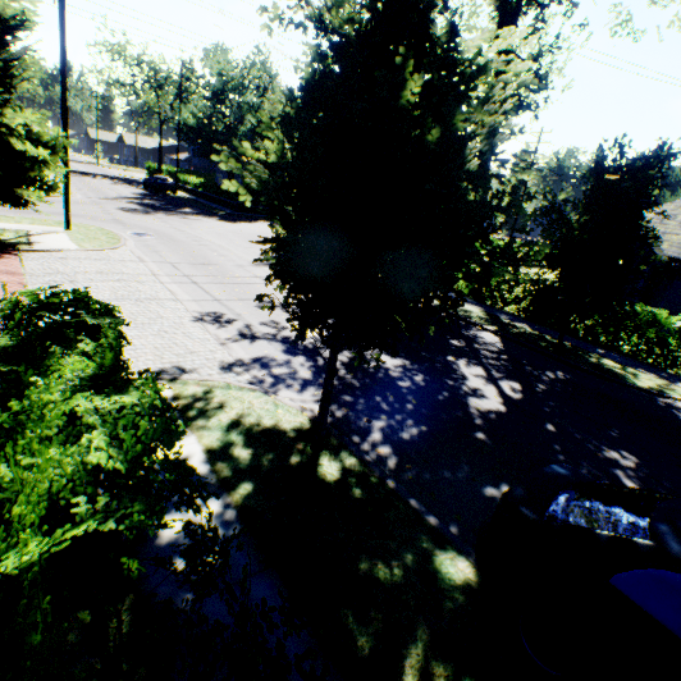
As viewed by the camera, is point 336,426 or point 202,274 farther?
point 202,274

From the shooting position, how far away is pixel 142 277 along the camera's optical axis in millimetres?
13093

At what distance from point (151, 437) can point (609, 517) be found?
3.97 m

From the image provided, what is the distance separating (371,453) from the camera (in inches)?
256

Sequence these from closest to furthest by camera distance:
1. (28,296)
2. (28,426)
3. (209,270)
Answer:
(28,426), (28,296), (209,270)

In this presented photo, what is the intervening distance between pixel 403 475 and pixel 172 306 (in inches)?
308

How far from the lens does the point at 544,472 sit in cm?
467

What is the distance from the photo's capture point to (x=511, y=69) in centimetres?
451

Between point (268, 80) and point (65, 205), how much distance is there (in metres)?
27.6

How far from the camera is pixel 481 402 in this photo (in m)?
8.82

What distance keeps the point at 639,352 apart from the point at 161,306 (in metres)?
14.8

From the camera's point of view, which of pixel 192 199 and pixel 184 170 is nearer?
pixel 192 199

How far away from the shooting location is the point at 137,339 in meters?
8.73

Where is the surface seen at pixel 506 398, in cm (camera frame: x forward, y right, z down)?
(919, 374, 130)

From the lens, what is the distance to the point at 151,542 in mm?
4345

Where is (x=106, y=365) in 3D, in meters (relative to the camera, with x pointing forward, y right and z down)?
(4.20, -2.33, 0.24)

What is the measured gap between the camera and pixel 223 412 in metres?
6.69

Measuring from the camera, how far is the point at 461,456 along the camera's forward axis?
6.83m

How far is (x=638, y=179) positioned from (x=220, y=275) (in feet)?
43.6

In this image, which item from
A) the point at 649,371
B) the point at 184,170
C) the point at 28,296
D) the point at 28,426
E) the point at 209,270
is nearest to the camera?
the point at 28,426

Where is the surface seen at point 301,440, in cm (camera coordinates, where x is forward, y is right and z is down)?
(633, -58, 151)

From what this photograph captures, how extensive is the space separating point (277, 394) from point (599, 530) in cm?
523

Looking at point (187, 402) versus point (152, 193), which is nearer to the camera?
point (187, 402)
